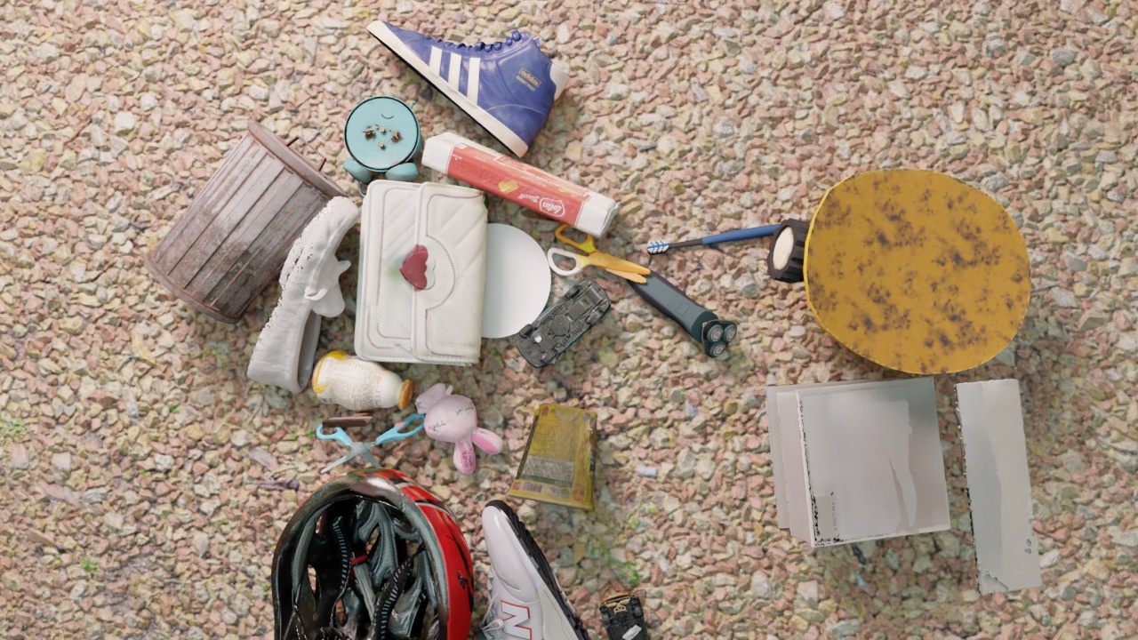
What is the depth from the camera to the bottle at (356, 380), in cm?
93.4
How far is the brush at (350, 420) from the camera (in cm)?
89.2
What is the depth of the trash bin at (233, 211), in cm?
92.0
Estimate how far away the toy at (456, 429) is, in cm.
93.3
